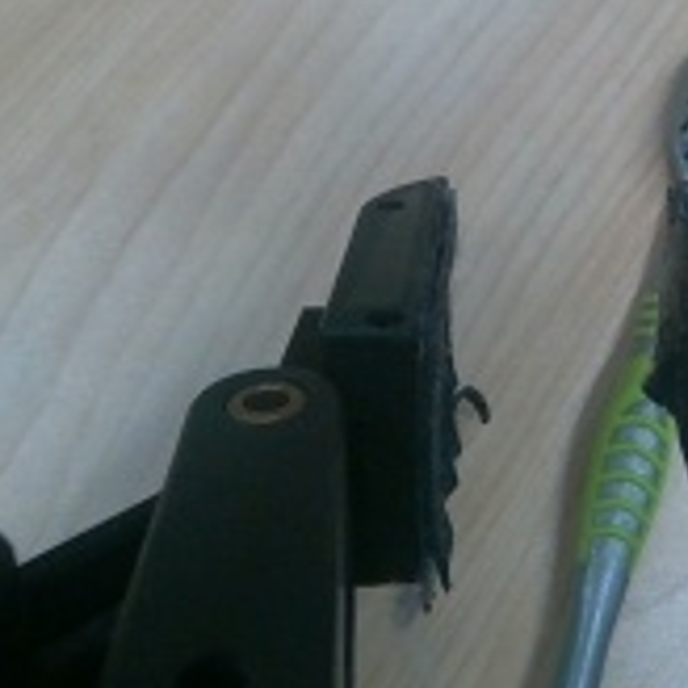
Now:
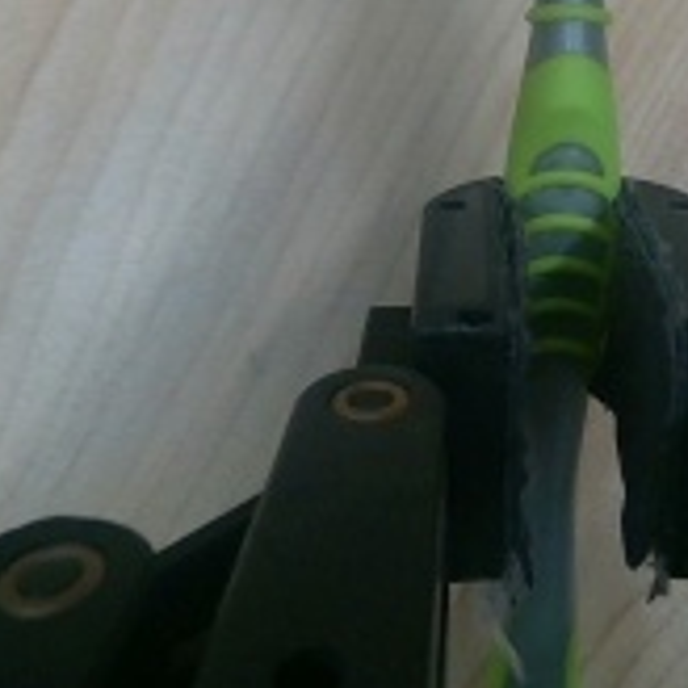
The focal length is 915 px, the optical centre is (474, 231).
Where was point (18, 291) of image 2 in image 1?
[102, 410]
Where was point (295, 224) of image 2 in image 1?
hidden
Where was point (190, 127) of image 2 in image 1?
[264, 281]
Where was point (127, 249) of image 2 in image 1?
[202, 379]
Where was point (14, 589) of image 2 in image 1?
on the gripper
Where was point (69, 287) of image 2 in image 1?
[147, 408]
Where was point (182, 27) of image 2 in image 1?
[264, 201]
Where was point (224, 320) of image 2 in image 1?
hidden
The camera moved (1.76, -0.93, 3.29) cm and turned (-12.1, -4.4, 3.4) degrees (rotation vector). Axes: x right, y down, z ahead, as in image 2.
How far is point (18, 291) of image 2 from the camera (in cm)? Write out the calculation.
Match in image 1: (102, 410)
Lens distortion: small
With the camera's turn undone = (102, 410) rotated by (12.1, 4.4, -3.4) degrees = (193, 231)
Parallax in x = 193 − 18 = 175 px
Pixels from centre = 193 − 474 = -281 px
Depth = (focal length × move right − pixels from centre × move ahead) / parallax = (915 × 1.76 − (-281) × 3.29) / 175 = (1610.4 − (-924.49)) / 175 = 2534.89 / 175 = 14.5 cm
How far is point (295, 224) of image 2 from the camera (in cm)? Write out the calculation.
Match in image 1: hidden, so can't triangulate
Depth by eye ≈ 14.2 cm
